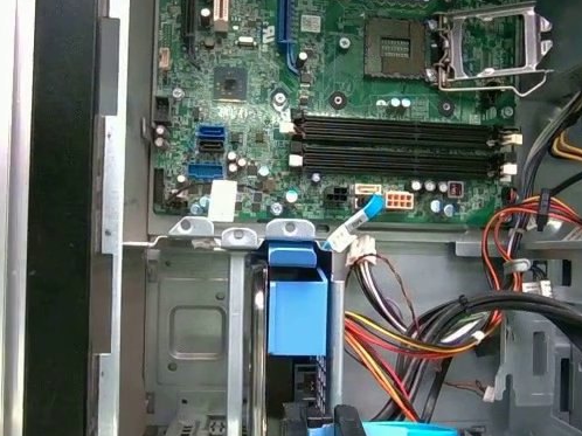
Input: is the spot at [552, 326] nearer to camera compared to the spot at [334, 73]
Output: yes
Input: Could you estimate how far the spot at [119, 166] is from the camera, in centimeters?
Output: The spot at [119, 166] appears at a camera distance of 15.0 cm.
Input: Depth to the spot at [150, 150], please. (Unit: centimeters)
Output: Looking through the camera, the spot at [150, 150] is about 30.1 cm away.
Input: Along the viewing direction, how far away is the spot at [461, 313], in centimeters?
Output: The scene depth at the spot at [461, 313] is 26.9 cm.
